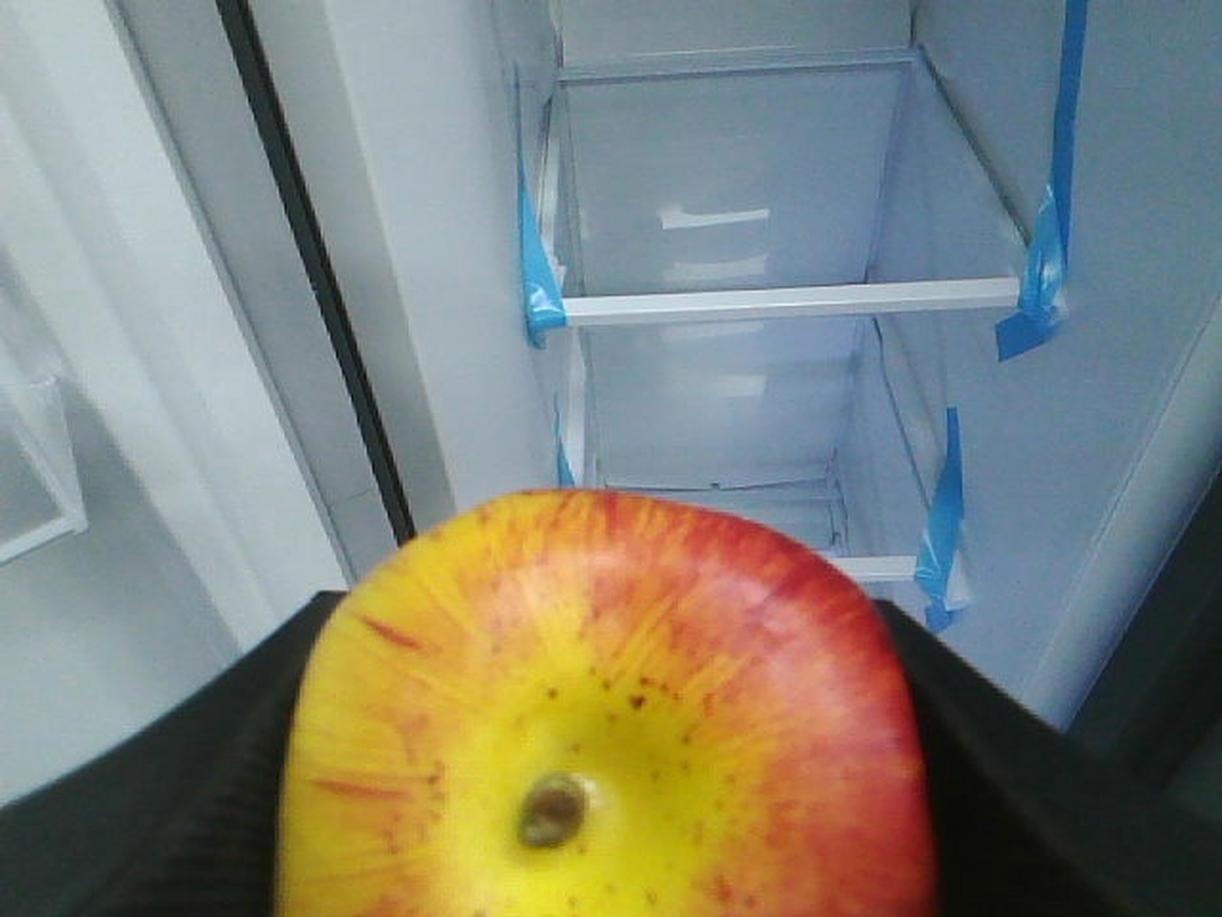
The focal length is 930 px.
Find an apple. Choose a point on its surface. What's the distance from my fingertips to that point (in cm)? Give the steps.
Where the fingertips would meet: at (610, 662), depth ~ 12.0 cm
Apple: at (596, 702), depth ~ 8.5 cm
Ahead = object depth - fingertip depth = 8.5 - 12.0 = -3.5 cm
Right of the fingertips ~ -0.1 cm
Down from the fingertips ~ -0.5 cm
Straight-line distance = sqrt(ahead**2 + right**2 + down**2) = sqrt((-3.5)**2 + (-0.1)**2 + (-0.5)**2) = 3.5 cm
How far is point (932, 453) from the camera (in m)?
0.674
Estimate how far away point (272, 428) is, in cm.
23.9
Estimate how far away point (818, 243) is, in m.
0.839
